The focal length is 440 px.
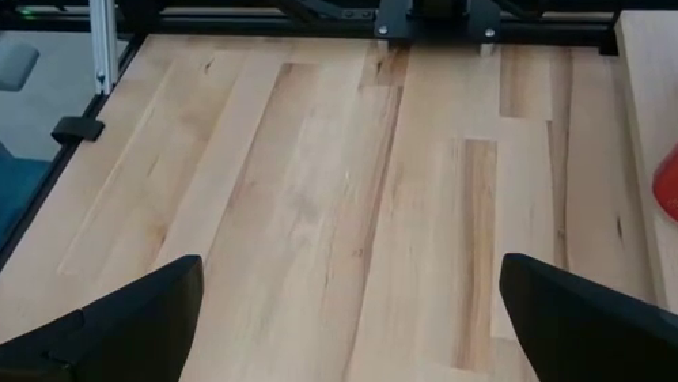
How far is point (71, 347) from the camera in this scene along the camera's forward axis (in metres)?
0.059

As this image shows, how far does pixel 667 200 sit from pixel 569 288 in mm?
270

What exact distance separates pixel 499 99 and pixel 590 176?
109 millimetres

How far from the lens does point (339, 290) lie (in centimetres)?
34.6

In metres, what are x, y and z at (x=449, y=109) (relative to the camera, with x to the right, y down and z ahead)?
(0.106, -0.079, 0.432)

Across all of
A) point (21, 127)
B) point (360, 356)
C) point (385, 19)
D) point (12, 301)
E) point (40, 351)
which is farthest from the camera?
point (21, 127)

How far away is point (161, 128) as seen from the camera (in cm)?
46.4

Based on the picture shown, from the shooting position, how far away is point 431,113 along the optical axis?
0.432 metres

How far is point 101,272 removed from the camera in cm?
37.8

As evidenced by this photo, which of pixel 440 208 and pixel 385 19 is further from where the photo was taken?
pixel 385 19

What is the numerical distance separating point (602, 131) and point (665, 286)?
16.7cm

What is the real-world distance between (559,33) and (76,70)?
6.409 ft

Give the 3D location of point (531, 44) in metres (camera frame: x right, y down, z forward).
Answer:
(0.199, -0.152, 0.465)

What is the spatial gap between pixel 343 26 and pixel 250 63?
11.3 cm

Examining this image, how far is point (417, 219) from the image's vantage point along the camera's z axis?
14.66 inches

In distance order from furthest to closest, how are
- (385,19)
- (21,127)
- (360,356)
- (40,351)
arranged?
(21,127) > (385,19) > (360,356) > (40,351)

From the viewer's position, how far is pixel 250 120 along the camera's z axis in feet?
1.491

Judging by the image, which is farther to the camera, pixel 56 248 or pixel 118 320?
pixel 56 248

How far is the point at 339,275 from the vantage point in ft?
1.157

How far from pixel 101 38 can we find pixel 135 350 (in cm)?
52.5

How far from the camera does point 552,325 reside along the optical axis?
89 mm

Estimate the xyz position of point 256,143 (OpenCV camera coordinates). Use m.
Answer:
(-0.083, -0.048, 0.437)

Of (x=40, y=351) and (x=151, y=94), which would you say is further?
(x=151, y=94)
